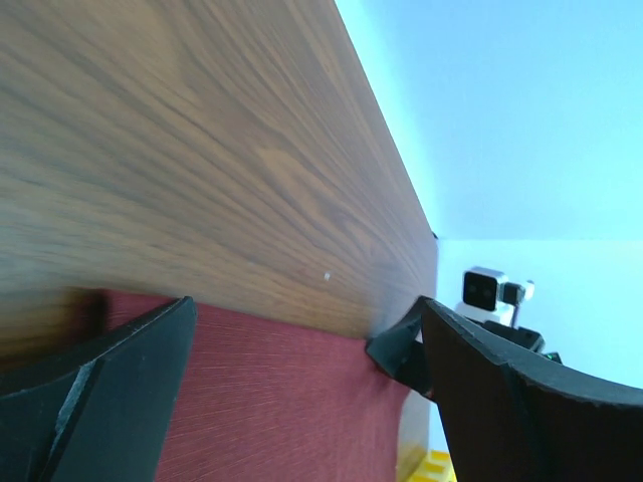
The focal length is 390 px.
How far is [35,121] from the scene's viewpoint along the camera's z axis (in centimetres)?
10.4

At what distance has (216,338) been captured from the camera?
0.172m

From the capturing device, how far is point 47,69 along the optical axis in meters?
0.107

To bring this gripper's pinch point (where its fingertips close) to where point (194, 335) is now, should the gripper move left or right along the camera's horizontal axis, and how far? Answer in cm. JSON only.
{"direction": "left", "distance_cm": 4.6}

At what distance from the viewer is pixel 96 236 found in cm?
12.1

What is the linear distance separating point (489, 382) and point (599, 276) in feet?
3.215

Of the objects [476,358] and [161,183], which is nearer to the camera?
[476,358]

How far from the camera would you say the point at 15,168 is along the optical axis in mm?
100

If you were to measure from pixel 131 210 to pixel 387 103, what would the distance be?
1.206 ft

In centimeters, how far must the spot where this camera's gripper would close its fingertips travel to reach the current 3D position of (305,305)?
11.5

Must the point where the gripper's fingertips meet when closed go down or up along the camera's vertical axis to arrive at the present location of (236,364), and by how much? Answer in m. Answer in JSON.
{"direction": "down", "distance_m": 0.033}

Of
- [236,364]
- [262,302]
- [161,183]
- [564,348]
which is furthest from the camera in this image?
[564,348]

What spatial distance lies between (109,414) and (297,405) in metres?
0.172

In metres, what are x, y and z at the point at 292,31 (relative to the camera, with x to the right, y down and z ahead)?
(-0.022, -0.131, 0.239)

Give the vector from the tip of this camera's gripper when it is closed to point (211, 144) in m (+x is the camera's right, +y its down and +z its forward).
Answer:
(-0.043, -0.068, 0.023)

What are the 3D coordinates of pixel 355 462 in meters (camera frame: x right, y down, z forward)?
(0.025, 0.202, 0.360)

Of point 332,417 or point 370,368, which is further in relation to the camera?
point 370,368

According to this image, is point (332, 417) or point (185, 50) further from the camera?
point (332, 417)

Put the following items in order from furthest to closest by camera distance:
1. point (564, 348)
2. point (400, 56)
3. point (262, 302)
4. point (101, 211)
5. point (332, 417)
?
point (564, 348), point (400, 56), point (332, 417), point (262, 302), point (101, 211)

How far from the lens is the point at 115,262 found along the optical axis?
0.127m

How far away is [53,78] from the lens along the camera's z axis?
108mm

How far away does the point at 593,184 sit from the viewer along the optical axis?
23.29 inches

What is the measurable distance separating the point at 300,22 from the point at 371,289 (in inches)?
10.06

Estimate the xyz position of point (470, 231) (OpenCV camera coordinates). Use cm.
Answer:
(33.5, -3.0, 91.9)

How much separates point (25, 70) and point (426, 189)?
2.174ft

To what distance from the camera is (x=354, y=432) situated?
35.6 centimetres

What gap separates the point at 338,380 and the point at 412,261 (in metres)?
0.355
